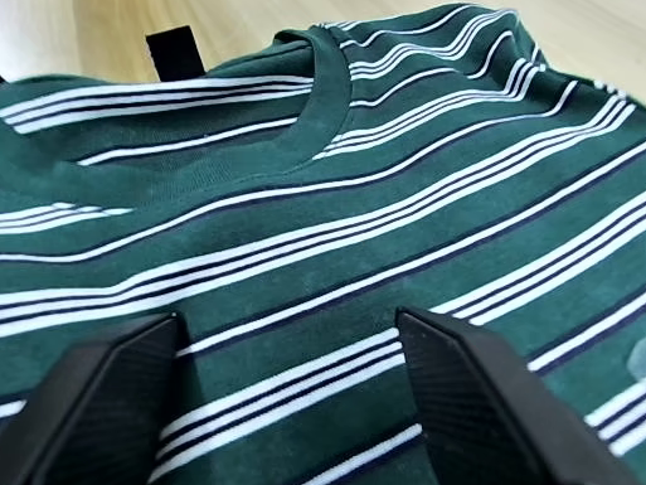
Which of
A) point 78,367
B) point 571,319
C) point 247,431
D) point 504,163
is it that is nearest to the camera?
point 78,367

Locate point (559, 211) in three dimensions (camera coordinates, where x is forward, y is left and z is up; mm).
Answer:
(141, -83, 11)

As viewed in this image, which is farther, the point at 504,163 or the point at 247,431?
the point at 504,163

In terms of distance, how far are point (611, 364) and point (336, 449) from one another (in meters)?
0.08

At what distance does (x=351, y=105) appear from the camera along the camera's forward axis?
0.568 feet

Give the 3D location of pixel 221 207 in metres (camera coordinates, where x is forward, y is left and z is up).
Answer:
(0.126, 0.034, 0.011)

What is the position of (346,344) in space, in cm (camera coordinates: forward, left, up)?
(10.2, -0.6, -2.8)

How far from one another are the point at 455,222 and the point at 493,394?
0.275 feet

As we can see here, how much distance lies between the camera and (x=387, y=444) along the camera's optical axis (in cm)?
9.0

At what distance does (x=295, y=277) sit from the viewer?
0.11 m

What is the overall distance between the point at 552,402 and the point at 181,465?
74mm

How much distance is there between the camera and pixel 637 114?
0.556 ft

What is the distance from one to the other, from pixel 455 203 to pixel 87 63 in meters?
0.19

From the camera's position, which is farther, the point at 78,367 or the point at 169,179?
the point at 169,179

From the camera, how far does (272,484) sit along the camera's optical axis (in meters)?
0.08

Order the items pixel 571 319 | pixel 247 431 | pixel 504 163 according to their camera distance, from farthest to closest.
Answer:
pixel 504 163
pixel 571 319
pixel 247 431

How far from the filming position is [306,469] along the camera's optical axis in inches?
3.30

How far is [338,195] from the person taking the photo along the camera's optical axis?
0.455 feet

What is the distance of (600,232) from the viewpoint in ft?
0.45

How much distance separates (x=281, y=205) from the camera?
0.13 meters

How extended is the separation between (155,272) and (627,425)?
138mm

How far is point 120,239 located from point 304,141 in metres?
0.08

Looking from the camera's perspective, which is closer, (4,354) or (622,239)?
(4,354)
